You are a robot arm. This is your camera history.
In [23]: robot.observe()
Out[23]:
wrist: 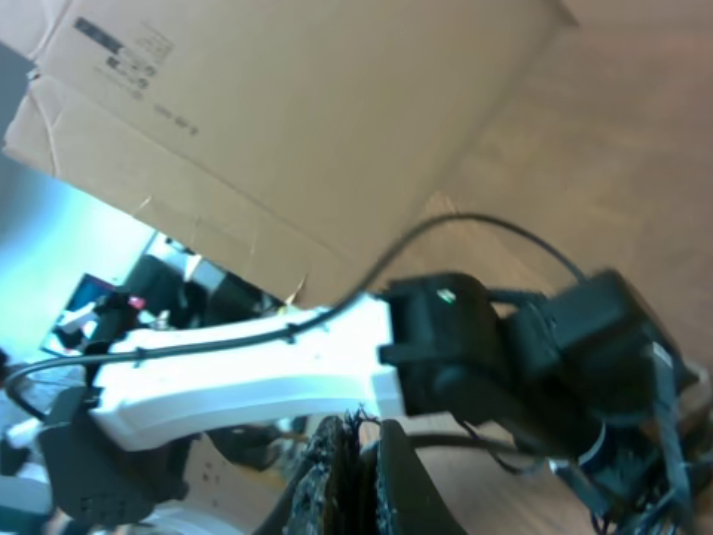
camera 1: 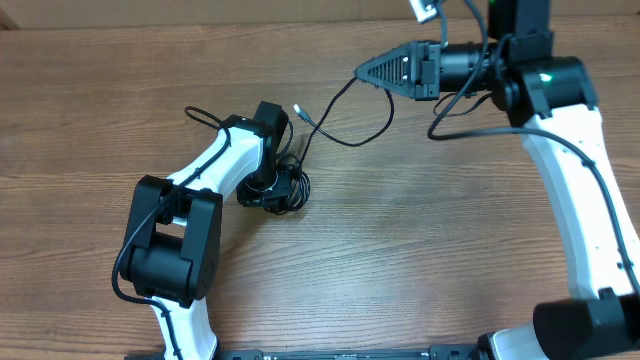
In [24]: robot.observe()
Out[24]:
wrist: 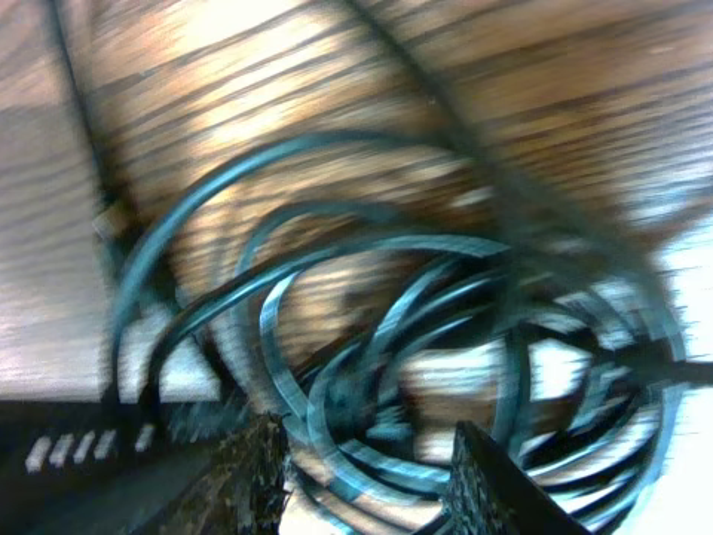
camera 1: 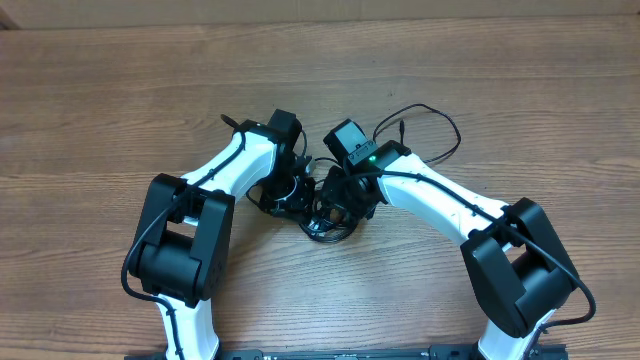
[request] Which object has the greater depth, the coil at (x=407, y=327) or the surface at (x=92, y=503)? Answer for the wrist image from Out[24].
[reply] the coil at (x=407, y=327)
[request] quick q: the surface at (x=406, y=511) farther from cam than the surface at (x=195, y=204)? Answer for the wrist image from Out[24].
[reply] yep
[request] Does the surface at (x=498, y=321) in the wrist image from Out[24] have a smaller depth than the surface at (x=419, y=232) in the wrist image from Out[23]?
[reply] yep
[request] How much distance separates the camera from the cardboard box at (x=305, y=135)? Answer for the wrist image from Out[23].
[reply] approximately 0.875 m
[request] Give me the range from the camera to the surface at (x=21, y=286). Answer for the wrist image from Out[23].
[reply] approximately 2.945 m
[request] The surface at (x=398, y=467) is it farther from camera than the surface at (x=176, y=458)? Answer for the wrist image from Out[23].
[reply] nope
